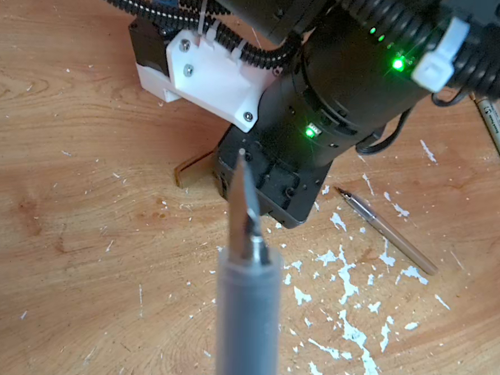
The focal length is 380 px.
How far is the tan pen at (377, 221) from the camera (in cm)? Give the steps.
Physical size ≈ 12.2 cm
Edge pixels: (338, 186), (435, 273)
Apparent size = √((435 − 338)² + (273 − 186)²) = 130 px
Depth = focal length × physical size ÷ apparent size = 380 × 12.2 ÷ 130 = 35.7 cm
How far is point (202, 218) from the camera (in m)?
0.31
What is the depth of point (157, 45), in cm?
23.0
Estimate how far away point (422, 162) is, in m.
0.42
